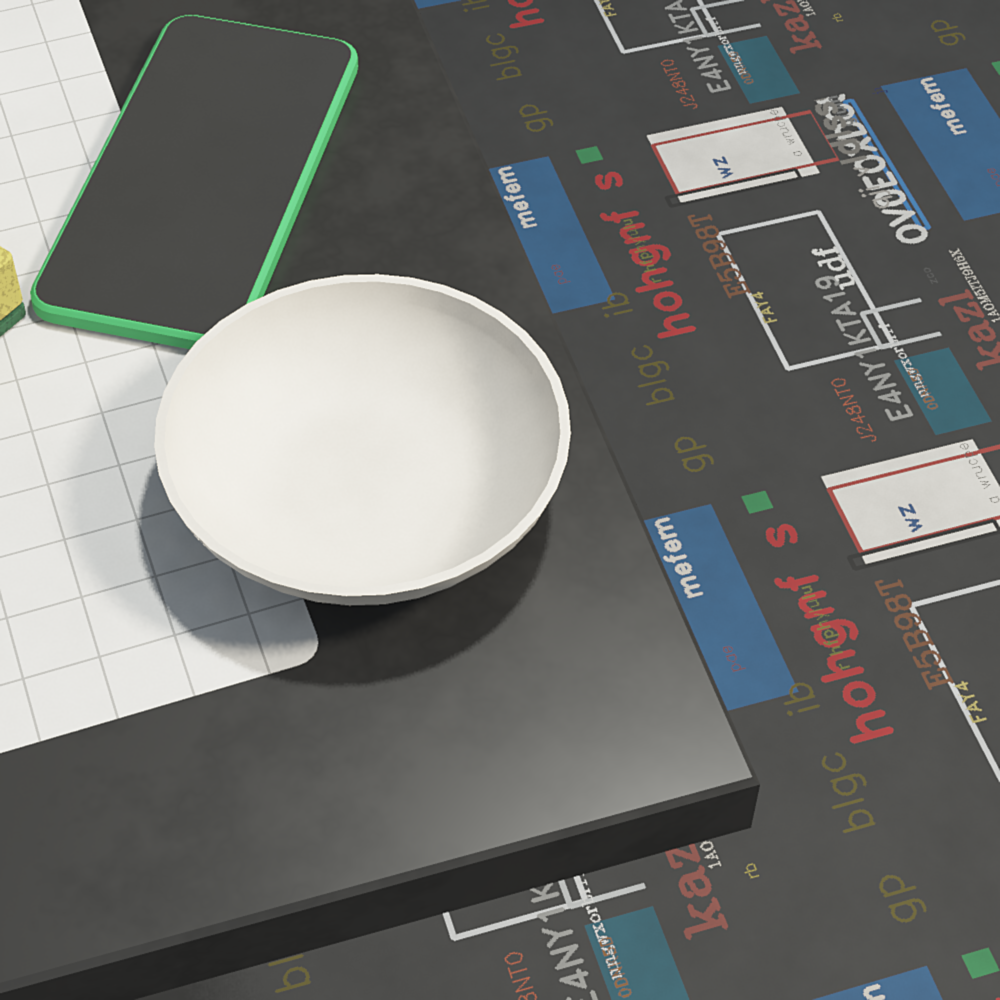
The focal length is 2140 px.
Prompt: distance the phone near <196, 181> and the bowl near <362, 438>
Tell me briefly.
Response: They're about 12.9 centimetres apart.

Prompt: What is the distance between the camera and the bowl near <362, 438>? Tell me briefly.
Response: 68.8 centimetres, roughly.

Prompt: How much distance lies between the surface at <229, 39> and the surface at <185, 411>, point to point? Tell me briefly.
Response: Around 19.4 centimetres, point to point.

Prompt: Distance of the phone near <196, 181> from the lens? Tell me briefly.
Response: It's 75.3 centimetres away.

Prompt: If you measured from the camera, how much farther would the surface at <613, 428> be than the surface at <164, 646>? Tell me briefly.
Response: 101.4 centimetres, approximately.

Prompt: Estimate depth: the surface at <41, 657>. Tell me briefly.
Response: About 64.1 centimetres.

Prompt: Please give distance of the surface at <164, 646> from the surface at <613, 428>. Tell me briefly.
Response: 103.6 centimetres

